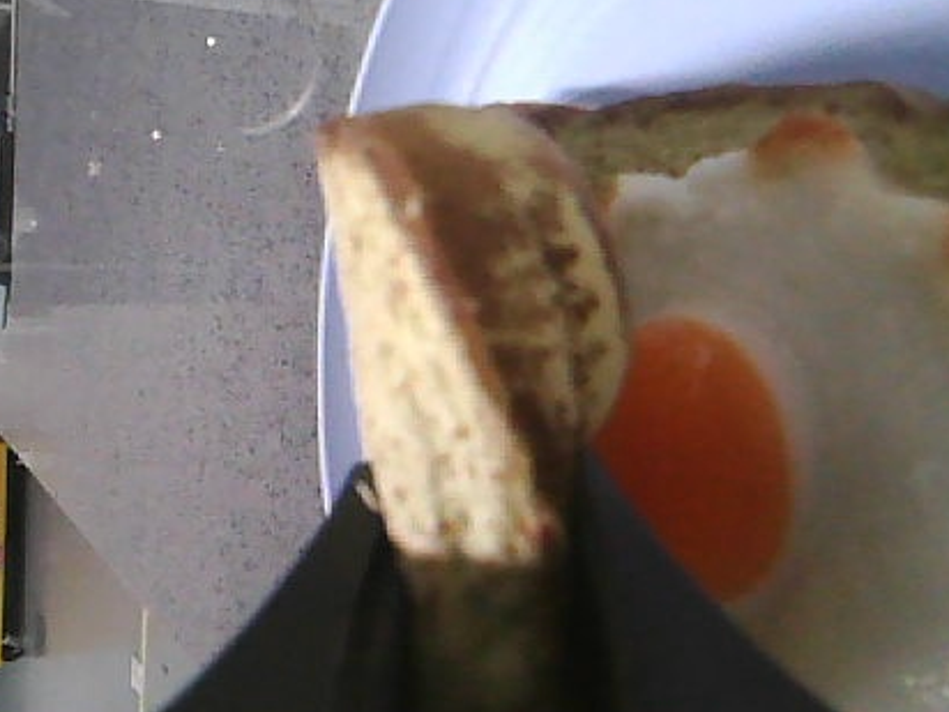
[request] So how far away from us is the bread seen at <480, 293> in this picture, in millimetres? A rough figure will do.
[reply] 91 mm
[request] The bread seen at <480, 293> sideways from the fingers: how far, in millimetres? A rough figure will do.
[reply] 1 mm to the left
